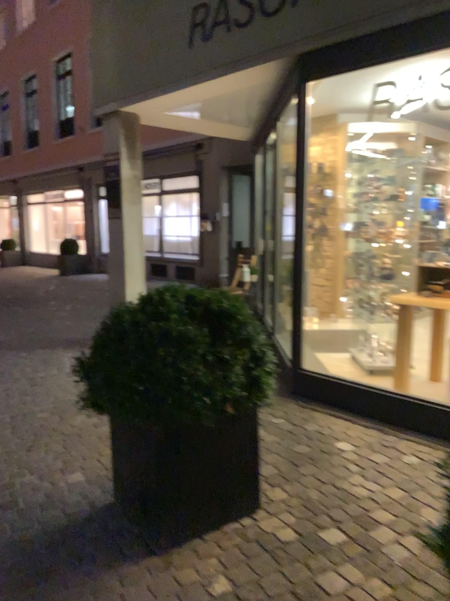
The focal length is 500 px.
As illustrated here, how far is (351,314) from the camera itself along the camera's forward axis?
14.7 ft

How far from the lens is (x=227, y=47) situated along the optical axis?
381cm

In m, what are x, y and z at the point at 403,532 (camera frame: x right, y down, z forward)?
(0.74, 0.98, 2.07)

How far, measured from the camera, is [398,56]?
296 cm

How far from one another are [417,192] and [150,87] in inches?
99.1

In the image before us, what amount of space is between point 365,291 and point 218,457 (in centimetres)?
263

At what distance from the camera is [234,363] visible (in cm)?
194

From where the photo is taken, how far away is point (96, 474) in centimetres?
261

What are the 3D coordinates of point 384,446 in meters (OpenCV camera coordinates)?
(0.91, 0.86, 2.85)

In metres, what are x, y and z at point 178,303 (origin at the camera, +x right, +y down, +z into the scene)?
(-0.19, 0.04, 2.06)

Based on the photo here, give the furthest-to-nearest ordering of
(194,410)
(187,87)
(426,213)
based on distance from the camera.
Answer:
(187,87)
(426,213)
(194,410)

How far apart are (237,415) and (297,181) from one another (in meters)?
2.03

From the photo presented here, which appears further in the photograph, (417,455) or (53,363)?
(53,363)

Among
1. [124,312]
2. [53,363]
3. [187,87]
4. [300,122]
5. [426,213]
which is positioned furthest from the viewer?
[53,363]

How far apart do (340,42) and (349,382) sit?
7.20ft

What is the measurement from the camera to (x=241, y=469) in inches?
85.8

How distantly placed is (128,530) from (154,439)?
1.55 ft

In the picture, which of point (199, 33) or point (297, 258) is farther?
point (199, 33)

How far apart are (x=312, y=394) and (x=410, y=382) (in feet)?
2.39

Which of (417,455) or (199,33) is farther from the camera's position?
(199,33)

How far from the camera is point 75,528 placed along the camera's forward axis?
84.1 inches

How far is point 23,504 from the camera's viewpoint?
2.35m

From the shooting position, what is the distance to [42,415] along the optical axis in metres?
3.47
